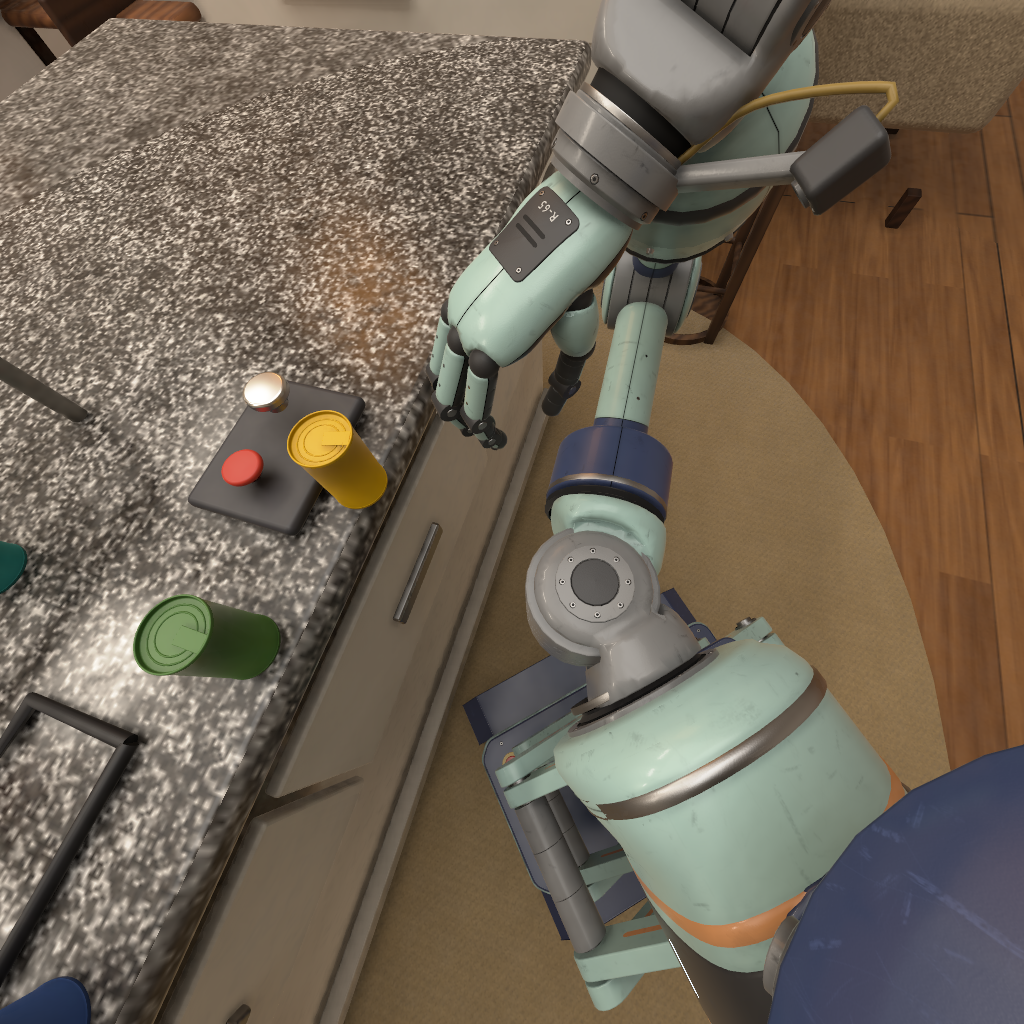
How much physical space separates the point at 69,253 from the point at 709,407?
1.617 m

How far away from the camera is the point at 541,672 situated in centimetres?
110.3

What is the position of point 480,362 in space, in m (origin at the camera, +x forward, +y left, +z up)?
(0.228, 0.017, 0.079)

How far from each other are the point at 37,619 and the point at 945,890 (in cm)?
65.7

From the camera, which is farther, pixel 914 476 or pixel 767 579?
pixel 914 476

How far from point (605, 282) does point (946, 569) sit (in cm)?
147.3

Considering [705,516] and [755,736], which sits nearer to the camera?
[755,736]

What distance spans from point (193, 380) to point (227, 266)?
203 mm

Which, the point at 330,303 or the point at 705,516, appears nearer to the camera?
the point at 330,303

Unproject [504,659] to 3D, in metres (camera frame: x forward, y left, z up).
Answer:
(1.242, 0.022, -0.425)

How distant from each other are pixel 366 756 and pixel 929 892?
65.3 cm

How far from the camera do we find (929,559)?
1.268 meters

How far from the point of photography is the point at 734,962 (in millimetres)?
205

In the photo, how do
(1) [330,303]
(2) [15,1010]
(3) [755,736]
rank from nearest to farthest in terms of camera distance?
(3) [755,736]
(2) [15,1010]
(1) [330,303]

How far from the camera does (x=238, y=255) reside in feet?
2.026

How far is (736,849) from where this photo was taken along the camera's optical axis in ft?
0.691

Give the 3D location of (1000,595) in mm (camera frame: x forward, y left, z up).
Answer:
(1214, -1376, -235)

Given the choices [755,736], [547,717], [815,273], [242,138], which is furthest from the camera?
[815,273]

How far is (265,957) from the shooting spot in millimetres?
485

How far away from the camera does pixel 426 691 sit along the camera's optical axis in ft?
3.647

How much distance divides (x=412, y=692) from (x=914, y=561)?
146.6 cm

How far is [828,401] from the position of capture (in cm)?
150.1

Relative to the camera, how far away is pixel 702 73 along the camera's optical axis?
0.164 metres
